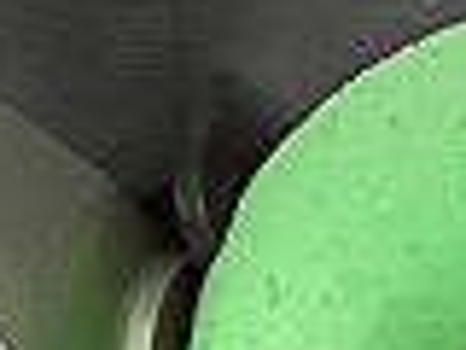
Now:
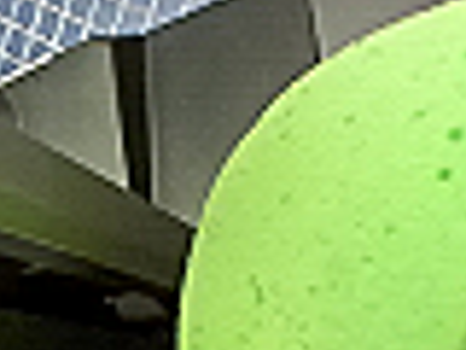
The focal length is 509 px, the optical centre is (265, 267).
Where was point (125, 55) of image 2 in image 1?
out of view
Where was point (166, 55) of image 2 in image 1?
out of view
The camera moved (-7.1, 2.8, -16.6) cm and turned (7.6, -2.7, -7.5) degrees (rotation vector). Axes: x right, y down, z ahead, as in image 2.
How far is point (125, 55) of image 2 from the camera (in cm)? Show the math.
In image 1: out of view, so can't triangulate
Estimated depth ≈ 49.5 cm
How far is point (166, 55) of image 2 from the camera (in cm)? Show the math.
In image 1: out of view, so can't triangulate
Estimated depth ≈ 50.9 cm
